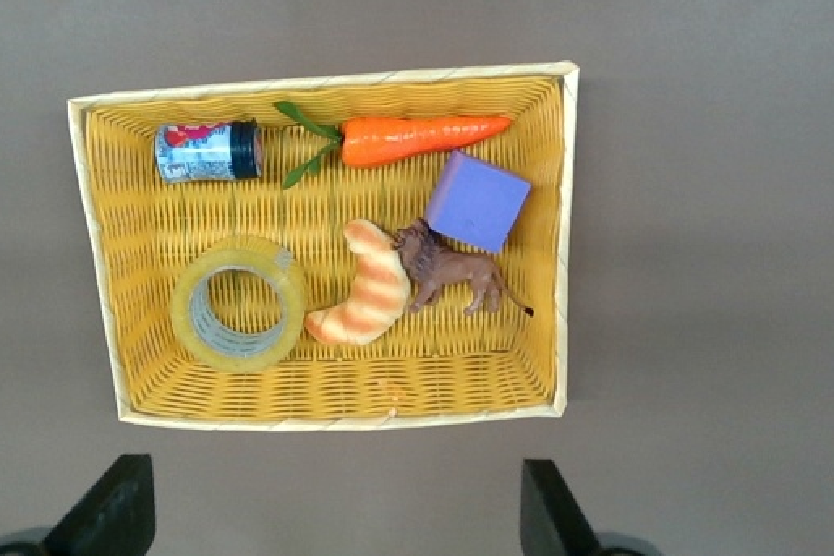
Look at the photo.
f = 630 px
Prompt: Suppose the tape stays put and the striped toy croissant is blown toward it. Would the striped toy croissant drift to the right in the photo?
Response: no

Prompt: Suppose the striped toy croissant is rotated so it points at the tape. Does it then point right or left in the camera's view?
Response: left

